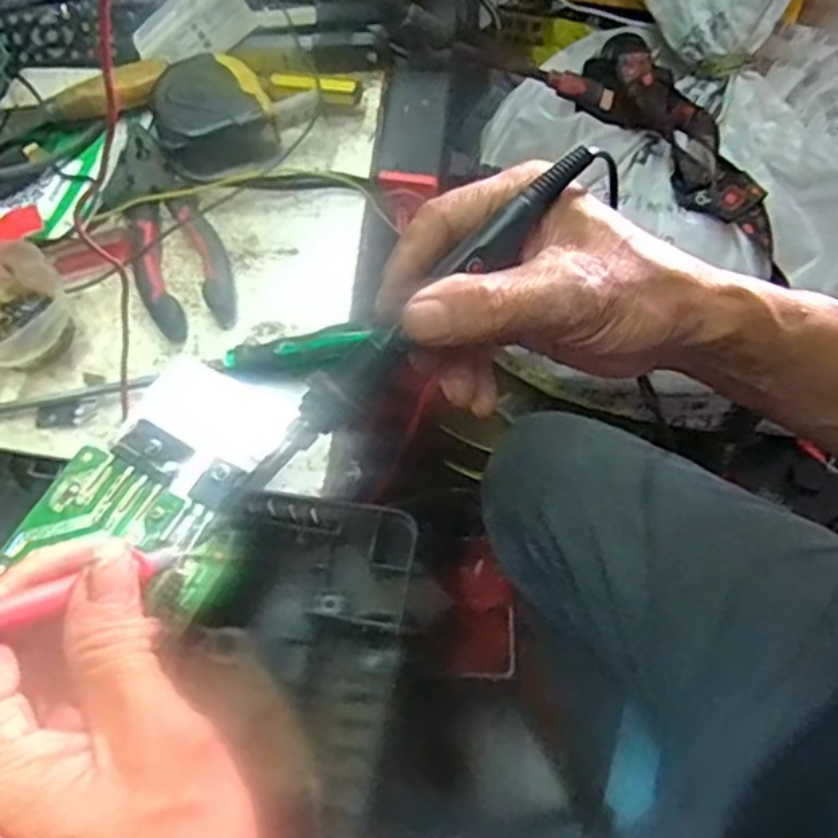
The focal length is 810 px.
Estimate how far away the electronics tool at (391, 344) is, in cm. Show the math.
Edges: (224, 504), (616, 180)
Physical size across the line of sight ≈ 20.2 cm
Apparent size = √((616 - 224)² + (504 - 180)²) = 509 px
Depth = focal length × physical size / apparent size = 810 × 20.2 / 509 = 32.1 cm
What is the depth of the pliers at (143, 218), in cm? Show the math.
Edges: (130, 121), (226, 329)
Physical size across the line of sight ≈ 13.5 cm
Apparent size = √((226 - 130)² + (329 - 121)²) = 229 px
Depth = focal length × physical size / apparent size = 810 × 13.5 / 229 = 47.8 cm
